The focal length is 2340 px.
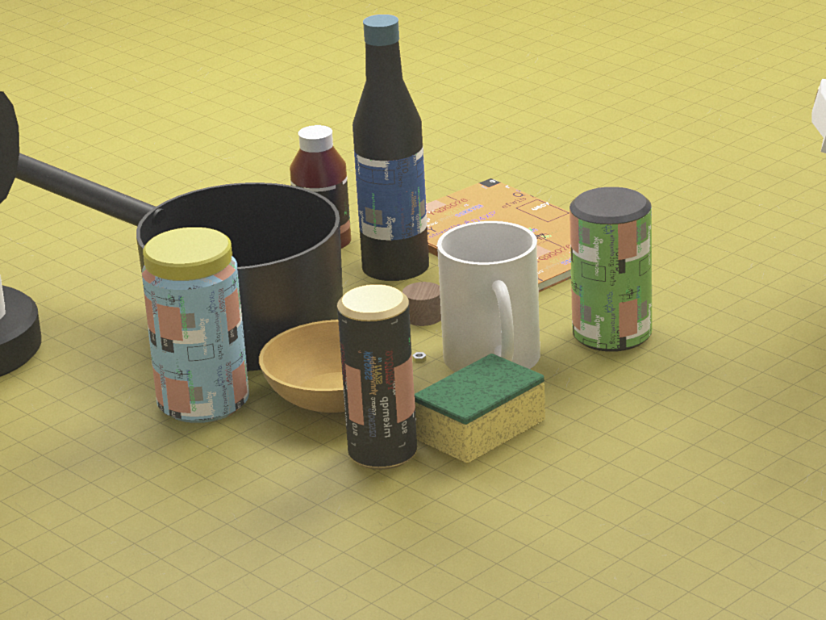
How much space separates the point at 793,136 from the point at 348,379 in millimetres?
727

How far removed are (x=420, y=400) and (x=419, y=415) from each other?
0.01m

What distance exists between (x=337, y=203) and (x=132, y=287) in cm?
19.7

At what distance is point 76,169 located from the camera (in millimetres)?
2313

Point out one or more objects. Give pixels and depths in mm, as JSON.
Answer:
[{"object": "mug", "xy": [489, 294], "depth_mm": 1855}, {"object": "can", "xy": [377, 376], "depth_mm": 1732}]

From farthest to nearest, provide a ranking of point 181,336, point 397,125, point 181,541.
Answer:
point 397,125 → point 181,336 → point 181,541

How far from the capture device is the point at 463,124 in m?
2.36

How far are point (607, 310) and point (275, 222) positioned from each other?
12.56 inches

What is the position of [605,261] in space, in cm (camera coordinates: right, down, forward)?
(15.4, -3.9, 187.9)

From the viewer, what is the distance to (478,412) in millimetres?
1764

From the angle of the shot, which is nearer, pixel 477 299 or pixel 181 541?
pixel 181 541

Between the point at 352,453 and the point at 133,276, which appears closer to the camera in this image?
the point at 352,453

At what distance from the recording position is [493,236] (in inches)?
75.44

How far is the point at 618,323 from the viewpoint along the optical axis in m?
1.90

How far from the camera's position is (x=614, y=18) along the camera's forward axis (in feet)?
8.57

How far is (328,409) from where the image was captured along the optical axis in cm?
183.1

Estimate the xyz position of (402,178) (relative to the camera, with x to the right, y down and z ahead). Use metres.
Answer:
(-0.009, -0.113, 2.014)

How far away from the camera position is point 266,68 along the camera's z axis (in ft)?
8.30
